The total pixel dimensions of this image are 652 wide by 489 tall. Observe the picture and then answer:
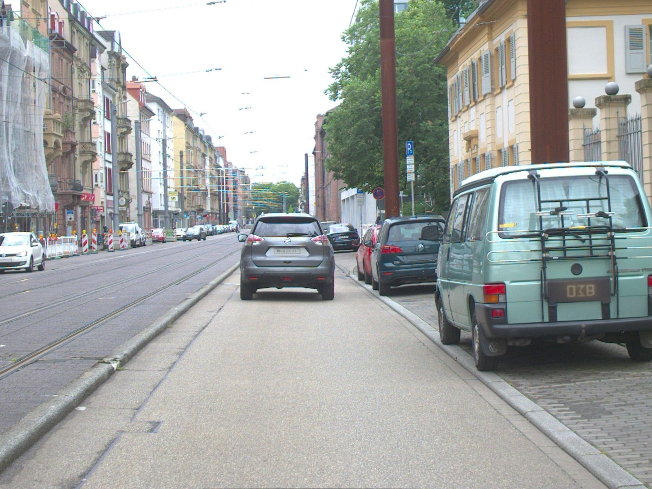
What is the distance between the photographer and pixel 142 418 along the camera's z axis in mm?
10931

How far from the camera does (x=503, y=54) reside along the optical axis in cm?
4441

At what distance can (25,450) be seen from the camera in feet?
28.9

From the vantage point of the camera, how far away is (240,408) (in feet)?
37.5

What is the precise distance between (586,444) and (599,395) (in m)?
2.46

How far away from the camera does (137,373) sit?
14.0m

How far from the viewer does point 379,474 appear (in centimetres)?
855

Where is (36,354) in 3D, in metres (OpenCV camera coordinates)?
(-3.13, 1.18, 15.05)

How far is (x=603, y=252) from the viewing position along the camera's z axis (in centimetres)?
1303

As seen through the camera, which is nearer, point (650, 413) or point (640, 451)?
point (640, 451)

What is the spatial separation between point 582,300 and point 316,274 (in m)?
13.0

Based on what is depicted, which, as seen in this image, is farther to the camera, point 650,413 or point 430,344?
point 430,344

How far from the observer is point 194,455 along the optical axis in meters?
9.25

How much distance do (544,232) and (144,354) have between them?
192 inches

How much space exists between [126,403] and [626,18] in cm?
3034

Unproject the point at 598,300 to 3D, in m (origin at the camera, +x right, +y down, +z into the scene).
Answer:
(2.53, 0.52, 13.01)

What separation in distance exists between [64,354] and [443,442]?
6252 mm

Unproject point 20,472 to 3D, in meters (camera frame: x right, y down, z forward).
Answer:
(-1.86, 1.38, 8.46)

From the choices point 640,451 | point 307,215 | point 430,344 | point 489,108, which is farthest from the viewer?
point 489,108

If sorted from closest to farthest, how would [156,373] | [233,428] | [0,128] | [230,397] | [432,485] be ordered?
[432,485] → [233,428] → [230,397] → [156,373] → [0,128]

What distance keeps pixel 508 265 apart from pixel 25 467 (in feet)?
18.9

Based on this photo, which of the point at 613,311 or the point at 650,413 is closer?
the point at 650,413

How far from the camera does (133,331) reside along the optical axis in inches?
715
